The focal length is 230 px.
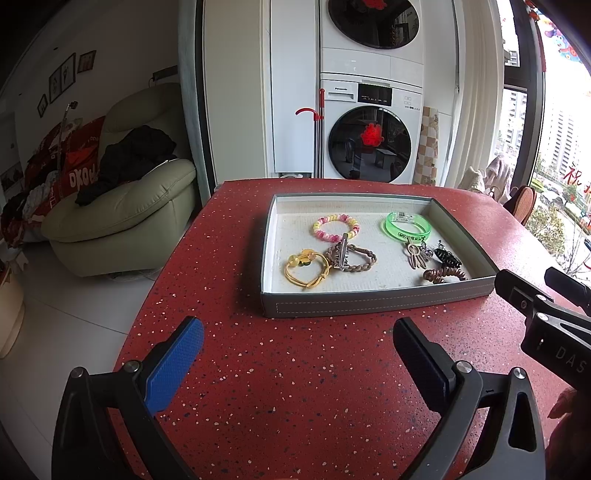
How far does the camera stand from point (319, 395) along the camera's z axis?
0.156 meters

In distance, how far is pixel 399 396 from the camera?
148 mm

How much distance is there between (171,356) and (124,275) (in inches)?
51.67

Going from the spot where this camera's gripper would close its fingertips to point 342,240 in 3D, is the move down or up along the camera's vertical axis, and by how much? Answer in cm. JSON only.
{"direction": "up", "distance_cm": 5.0}

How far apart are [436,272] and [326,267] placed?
13.8cm

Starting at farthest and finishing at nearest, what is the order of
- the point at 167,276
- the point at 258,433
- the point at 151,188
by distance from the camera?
the point at 151,188 → the point at 167,276 → the point at 258,433

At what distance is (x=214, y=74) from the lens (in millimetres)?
709

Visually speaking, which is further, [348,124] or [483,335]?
[348,124]

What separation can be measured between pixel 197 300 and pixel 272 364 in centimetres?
11.7

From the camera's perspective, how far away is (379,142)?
3.731ft

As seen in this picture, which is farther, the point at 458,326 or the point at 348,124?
the point at 348,124

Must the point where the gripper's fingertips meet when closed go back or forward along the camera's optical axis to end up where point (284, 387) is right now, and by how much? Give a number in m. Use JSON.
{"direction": "forward", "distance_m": 0.032}

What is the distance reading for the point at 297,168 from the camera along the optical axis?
130.7cm

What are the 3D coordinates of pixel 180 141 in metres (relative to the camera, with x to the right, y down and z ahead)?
(-0.687, -0.648, 1.094)

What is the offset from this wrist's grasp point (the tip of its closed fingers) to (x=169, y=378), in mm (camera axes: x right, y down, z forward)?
(-48, 12, -65)

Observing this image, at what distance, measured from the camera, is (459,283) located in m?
0.198

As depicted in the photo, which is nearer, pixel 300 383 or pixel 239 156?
pixel 300 383

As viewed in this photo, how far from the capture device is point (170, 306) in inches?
9.00

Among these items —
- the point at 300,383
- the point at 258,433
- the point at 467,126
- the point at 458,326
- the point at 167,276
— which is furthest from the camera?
the point at 467,126

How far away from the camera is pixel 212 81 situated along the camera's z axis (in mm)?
729

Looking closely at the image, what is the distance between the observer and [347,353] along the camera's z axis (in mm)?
186

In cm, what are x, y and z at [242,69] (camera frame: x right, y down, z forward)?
(-23.0, -76.4, 70.1)

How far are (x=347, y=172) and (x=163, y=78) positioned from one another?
1.705 metres

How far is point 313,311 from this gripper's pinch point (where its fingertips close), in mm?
85

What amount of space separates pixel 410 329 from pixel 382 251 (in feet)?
0.719

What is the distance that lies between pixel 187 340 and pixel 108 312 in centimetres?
117.2

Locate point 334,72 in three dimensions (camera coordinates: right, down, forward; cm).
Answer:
(19.2, -94.2, 90.7)
